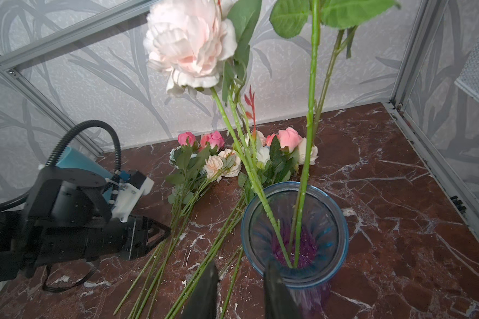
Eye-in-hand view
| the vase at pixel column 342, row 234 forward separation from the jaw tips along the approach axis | 2.4 inches. |
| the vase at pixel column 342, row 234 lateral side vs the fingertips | Right. |
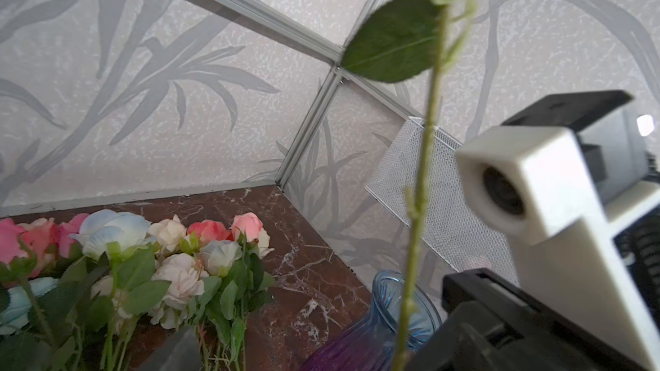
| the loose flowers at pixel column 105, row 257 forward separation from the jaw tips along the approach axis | 9.2 inches. |
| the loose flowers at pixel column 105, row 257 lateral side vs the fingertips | Left. |
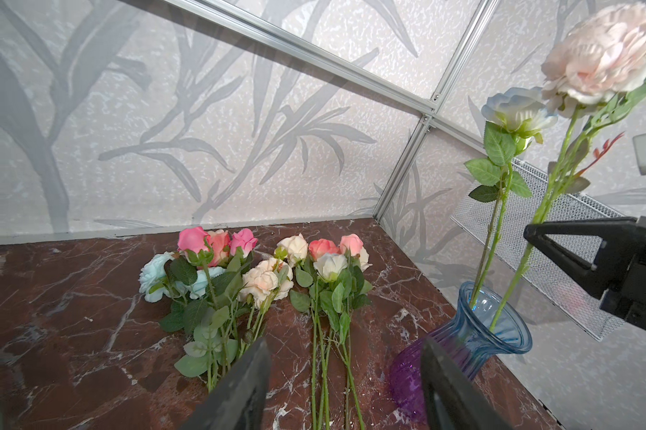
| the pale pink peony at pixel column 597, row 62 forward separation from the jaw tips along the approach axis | 6.5 inches. |
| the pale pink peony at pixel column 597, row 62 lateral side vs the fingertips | Right. |
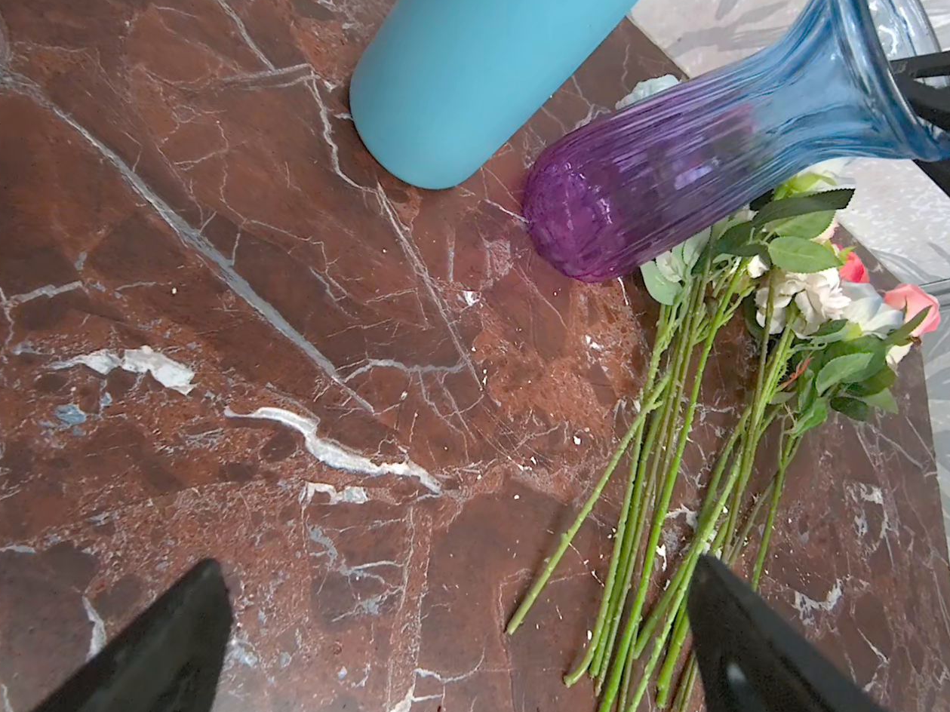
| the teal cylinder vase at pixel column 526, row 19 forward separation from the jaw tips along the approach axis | 7.3 inches. |
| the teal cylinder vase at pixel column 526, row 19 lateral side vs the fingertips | Right. |
